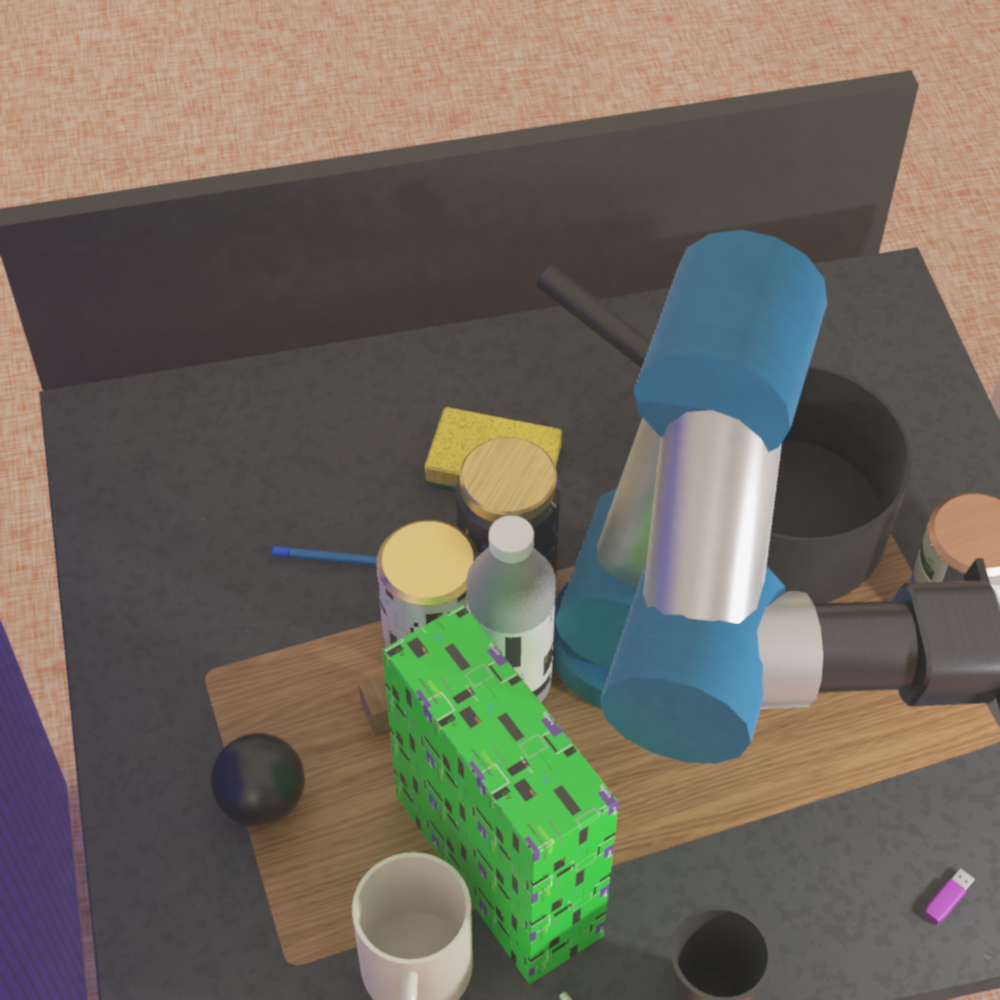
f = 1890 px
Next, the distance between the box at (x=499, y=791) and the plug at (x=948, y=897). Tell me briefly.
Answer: roughly 37 centimeters
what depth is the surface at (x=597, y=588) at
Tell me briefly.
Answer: 133 centimeters, roughly.
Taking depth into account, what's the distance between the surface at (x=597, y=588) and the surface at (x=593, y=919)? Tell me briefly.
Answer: Around 23 centimeters, point to point.
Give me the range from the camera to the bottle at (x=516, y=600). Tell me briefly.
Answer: Looks like 130 centimeters.
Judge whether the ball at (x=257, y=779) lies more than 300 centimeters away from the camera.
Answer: Nope.
